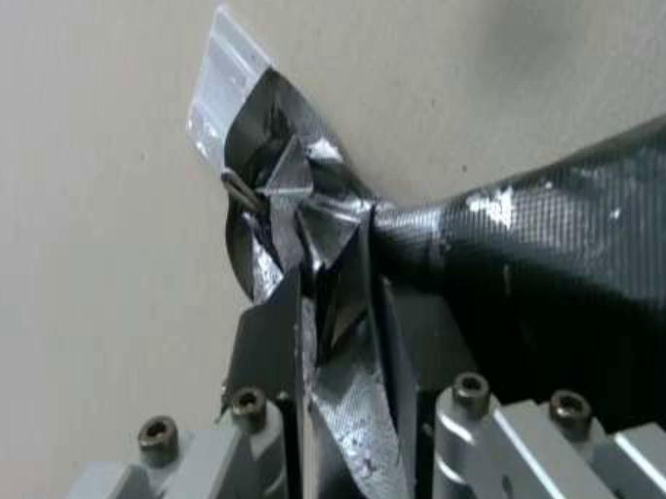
nearest pick (the spot at pixel (315, 171), the spot at pixel (590, 272)) - the spot at pixel (590, 272)
camera proximity the spot at pixel (271, 84) vs the glossy black trash bag located at (358, 436) - the glossy black trash bag located at (358, 436)
lens-to-spot at pixel (347, 383) distance - 0.131 metres
sensor-to-spot at pixel (252, 401) distance - 0.089 metres
the spot at pixel (253, 185) depth - 0.149 metres
depth reading for the spot at pixel (271, 159) - 0.149 metres
3D dist the spot at pixel (347, 383) to the spot at pixel (271, 84) - 0.077 metres
